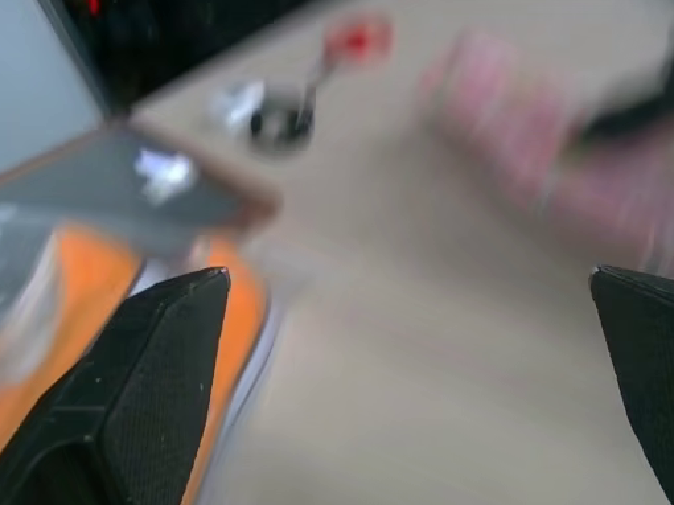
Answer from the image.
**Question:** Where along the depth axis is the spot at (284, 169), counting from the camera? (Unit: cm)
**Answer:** I'd estimate 44.9 cm.

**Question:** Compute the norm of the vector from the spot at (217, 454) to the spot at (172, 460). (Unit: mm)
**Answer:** Around 180 mm, point to point.

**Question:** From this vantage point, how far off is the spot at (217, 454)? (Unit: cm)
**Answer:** I'd say 23.8 cm.

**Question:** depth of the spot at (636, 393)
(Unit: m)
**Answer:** It's roughly 0.082 m from the lens.

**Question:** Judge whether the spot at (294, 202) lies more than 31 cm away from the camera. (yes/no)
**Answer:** yes

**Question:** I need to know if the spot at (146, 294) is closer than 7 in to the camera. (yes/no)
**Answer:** yes

